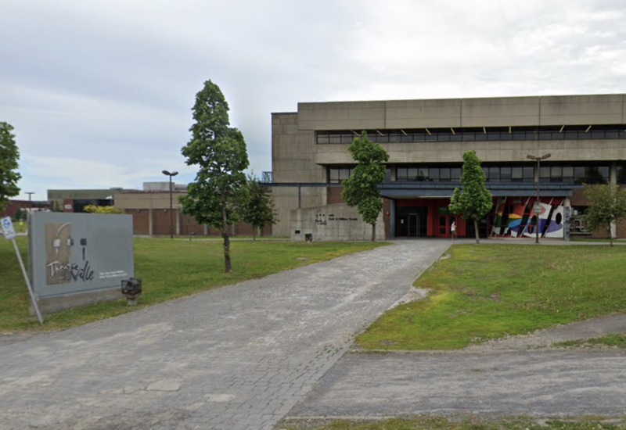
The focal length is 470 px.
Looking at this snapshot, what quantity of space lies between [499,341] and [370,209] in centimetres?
2911

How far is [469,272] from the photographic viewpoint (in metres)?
18.6

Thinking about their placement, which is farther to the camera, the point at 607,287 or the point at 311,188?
the point at 311,188

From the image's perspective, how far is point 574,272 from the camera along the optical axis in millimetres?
16438

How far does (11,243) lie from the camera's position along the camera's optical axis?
83.7 ft

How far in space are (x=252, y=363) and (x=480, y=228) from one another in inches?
1673

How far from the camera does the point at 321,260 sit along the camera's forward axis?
80.9 feet

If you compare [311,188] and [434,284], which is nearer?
[434,284]

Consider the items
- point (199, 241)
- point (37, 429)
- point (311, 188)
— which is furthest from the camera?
point (311, 188)

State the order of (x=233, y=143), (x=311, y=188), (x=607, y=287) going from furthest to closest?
(x=311, y=188) → (x=233, y=143) → (x=607, y=287)

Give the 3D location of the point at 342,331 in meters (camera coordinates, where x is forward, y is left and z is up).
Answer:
(10.20, -0.63, -2.51)

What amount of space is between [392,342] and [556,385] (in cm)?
333

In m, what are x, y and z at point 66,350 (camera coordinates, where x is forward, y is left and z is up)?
(8.94, 4.67, -2.57)

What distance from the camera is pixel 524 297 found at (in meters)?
12.9

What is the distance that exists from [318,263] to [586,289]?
42.2 ft

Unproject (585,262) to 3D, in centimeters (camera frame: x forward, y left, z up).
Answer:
(1970, -1137, -197)

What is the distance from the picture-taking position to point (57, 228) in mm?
12734

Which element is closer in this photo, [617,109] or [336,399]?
[336,399]

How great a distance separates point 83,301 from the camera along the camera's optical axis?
44.2ft

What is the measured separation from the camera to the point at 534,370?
688 cm

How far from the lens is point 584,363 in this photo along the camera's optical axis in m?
7.07

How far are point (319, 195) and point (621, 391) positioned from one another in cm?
4954

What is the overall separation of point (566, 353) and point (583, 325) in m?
2.27
